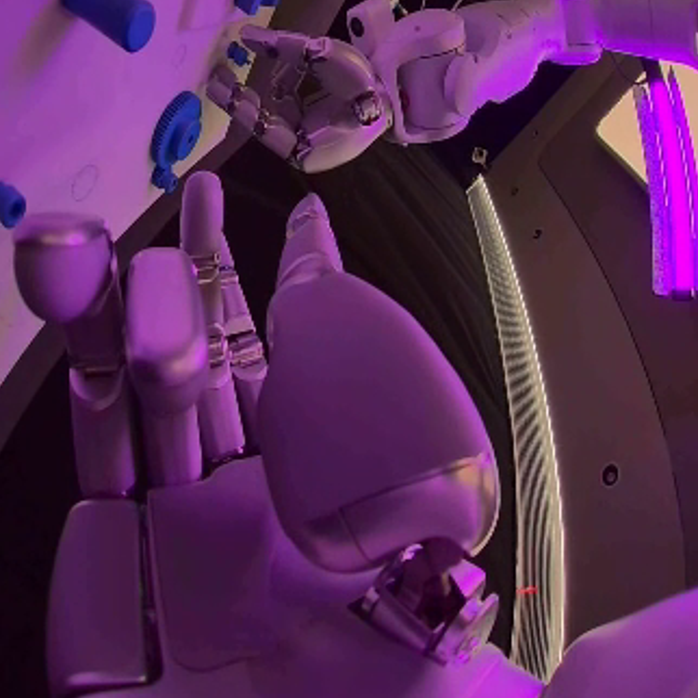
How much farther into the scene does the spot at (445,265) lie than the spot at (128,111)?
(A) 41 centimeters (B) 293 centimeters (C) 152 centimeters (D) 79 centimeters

C

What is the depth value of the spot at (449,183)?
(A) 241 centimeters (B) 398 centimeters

A

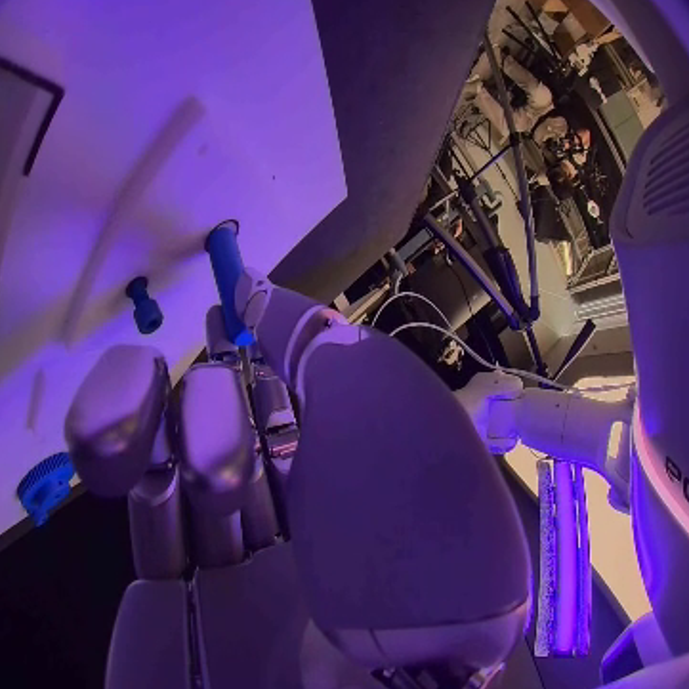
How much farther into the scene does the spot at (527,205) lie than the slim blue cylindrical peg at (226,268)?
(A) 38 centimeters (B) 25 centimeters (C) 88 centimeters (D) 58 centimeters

A

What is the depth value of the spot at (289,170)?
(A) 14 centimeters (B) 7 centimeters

A

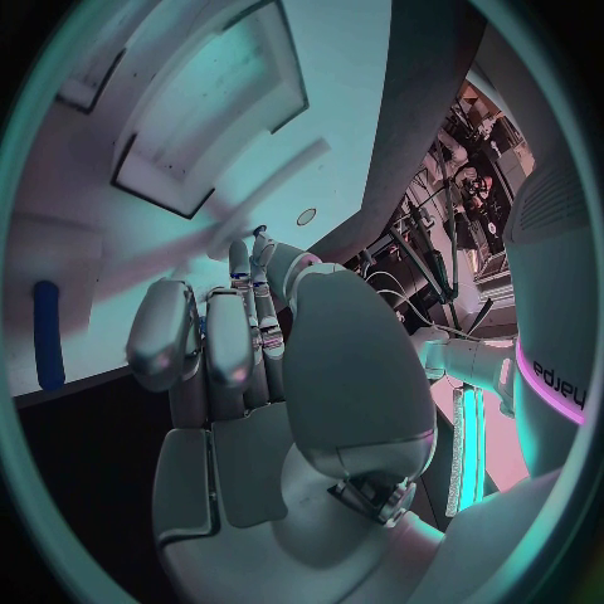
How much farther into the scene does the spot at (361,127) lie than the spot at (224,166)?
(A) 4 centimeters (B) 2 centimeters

A

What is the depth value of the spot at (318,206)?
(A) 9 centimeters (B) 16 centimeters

B

